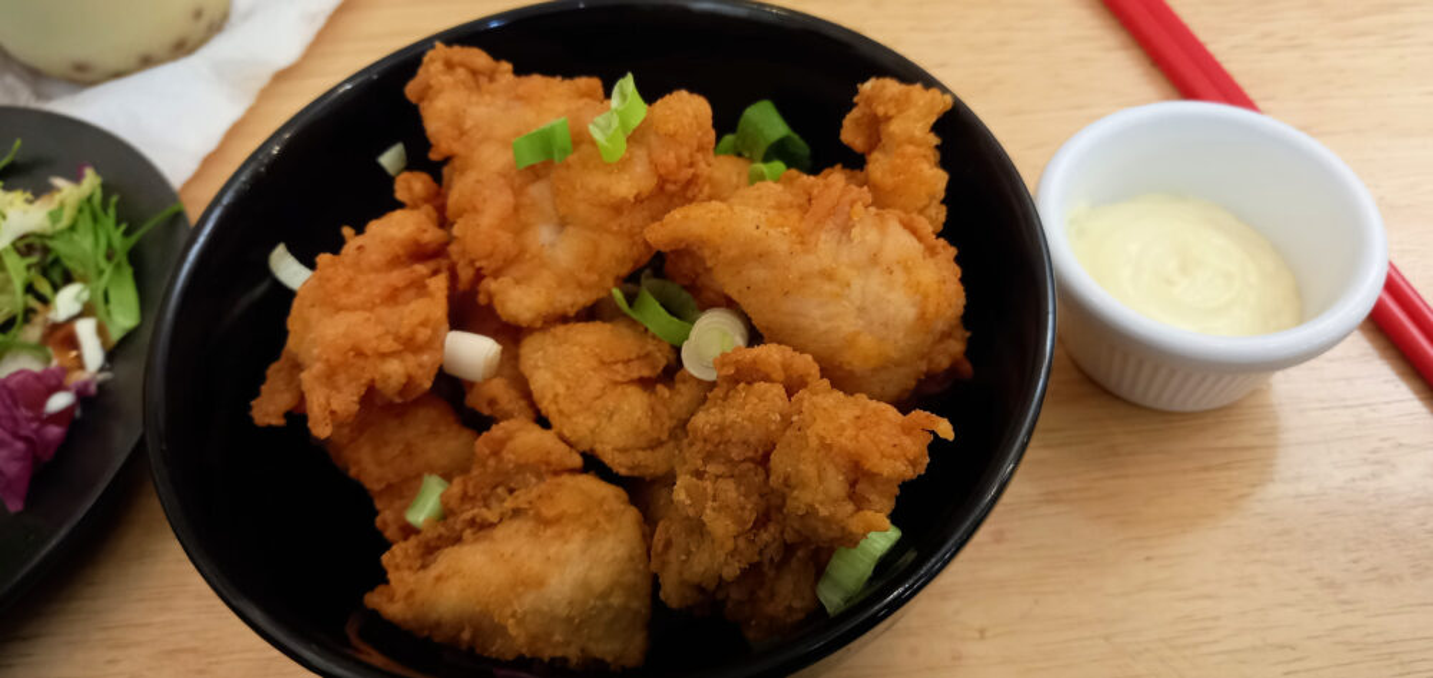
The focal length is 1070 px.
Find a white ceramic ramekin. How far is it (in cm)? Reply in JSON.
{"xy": [1243, 188], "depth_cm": 26.7}
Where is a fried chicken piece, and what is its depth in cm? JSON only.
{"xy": [833, 278], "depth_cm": 20.0}
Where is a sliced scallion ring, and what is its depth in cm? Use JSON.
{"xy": [853, 569], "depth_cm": 17.9}
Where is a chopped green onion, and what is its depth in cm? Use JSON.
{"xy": [618, 119], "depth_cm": 21.3}
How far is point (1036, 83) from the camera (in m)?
0.311
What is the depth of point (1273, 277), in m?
0.257
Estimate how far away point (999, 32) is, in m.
0.323
